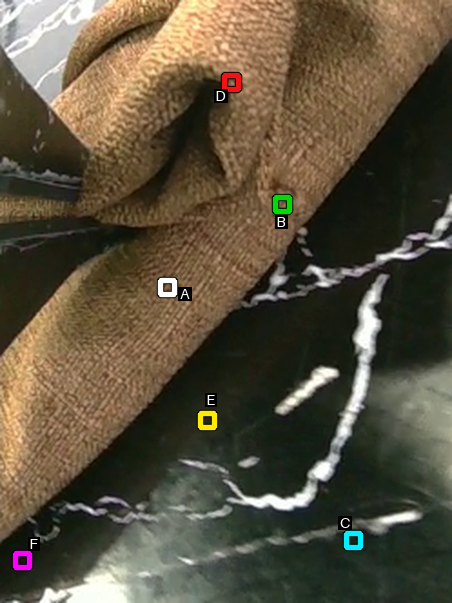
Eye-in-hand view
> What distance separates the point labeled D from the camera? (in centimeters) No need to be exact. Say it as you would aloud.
eleven centimetres
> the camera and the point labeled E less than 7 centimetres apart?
no
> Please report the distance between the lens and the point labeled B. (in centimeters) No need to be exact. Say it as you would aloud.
twelve centimetres
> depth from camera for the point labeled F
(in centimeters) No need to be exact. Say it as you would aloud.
thirteen centimetres
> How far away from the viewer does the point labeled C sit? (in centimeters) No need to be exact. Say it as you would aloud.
ten centimetres
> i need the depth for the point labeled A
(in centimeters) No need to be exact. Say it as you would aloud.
twelve centimetres
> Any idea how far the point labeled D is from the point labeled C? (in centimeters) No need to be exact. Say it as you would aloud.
seven centimetres
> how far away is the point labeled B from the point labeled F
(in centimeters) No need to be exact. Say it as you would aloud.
eight centimetres
